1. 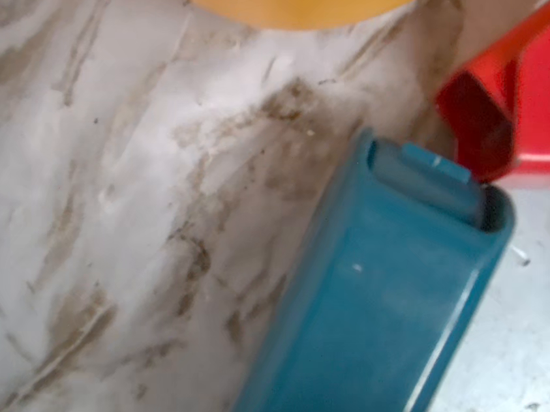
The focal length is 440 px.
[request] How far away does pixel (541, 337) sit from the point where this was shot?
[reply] 0.10 m
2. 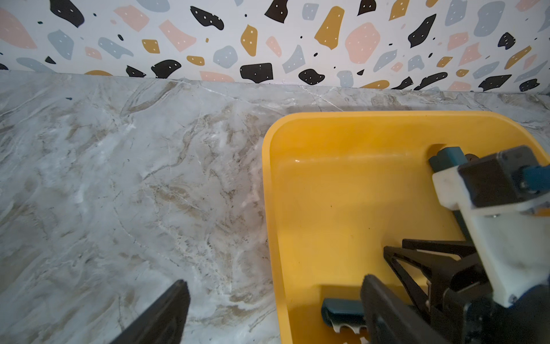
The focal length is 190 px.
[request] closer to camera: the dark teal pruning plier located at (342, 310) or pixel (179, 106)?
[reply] The dark teal pruning plier located at (342, 310)
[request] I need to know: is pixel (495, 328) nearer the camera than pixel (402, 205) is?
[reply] Yes
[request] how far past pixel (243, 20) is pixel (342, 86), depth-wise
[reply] 0.11 m
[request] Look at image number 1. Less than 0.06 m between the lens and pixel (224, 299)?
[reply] No
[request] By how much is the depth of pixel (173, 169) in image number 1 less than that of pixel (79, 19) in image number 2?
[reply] 0.15 m
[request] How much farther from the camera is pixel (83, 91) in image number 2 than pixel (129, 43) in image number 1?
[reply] 0.19 m
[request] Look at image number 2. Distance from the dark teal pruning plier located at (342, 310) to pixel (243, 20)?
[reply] 0.35 m
